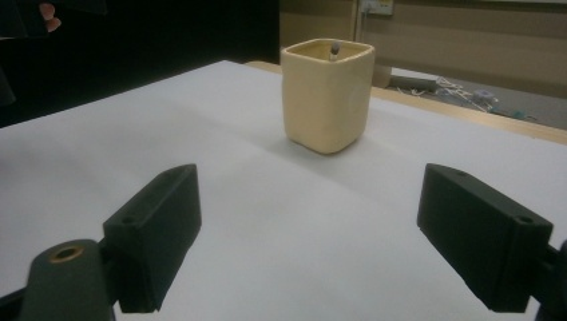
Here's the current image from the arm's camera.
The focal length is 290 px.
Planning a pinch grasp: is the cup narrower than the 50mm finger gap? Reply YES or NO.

NO

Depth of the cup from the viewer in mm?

roughly 283mm

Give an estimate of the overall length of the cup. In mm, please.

roughly 140mm

